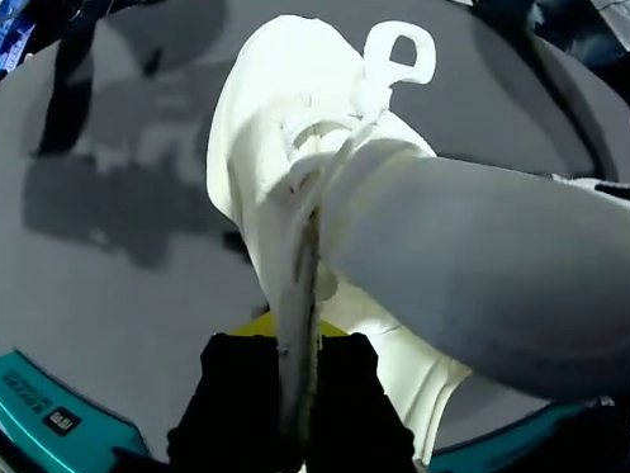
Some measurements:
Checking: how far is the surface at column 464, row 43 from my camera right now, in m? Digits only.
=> 0.220
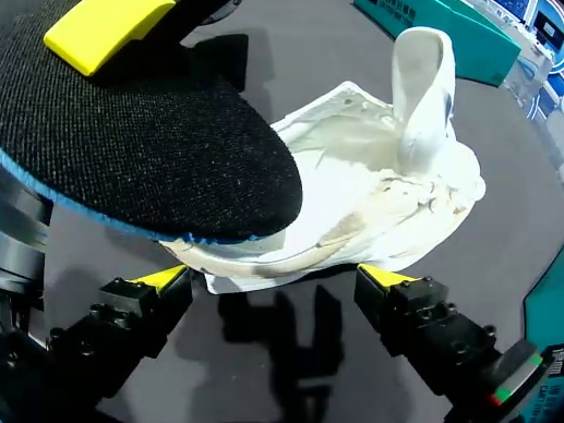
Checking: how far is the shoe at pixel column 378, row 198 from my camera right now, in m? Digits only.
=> 0.096
